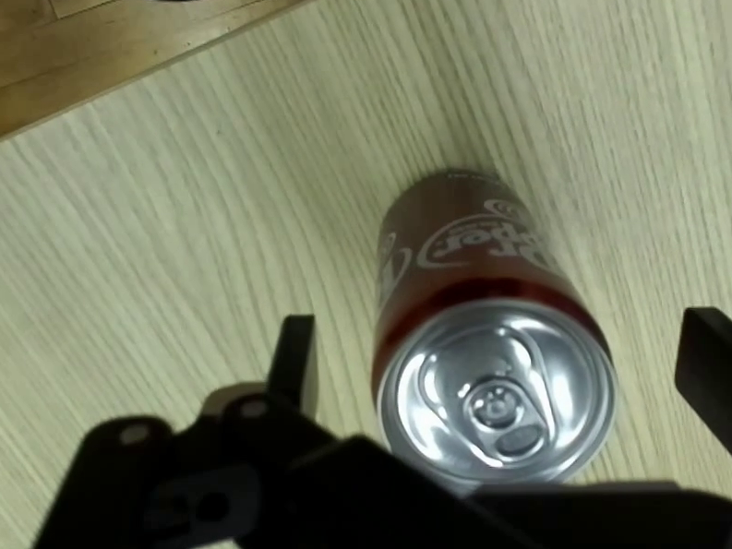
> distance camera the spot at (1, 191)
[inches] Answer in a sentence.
In this image, the depth of the spot at (1, 191) is roughly 9.7 inches.
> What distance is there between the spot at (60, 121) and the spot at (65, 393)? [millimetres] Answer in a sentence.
In the real scene, the spot at (60, 121) and the spot at (65, 393) are separated by 113 millimetres, point to point.
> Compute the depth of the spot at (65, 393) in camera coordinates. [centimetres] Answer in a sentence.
The spot at (65, 393) has a depth from the camera of 28.0 centimetres.
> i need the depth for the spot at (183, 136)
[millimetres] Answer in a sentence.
Measured from the camera, the spot at (183, 136) is 236 millimetres away.
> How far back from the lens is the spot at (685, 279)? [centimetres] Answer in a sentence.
The camera sees the spot at (685, 279) at a depth of 25.0 centimetres.
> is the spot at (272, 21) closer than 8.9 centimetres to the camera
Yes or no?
no
